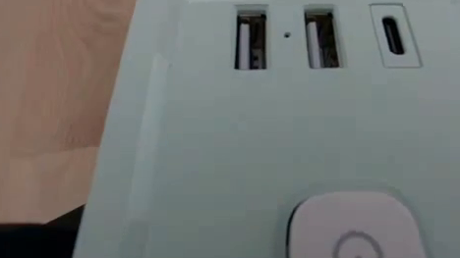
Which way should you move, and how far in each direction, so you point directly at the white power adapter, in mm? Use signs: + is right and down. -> [0, -34]
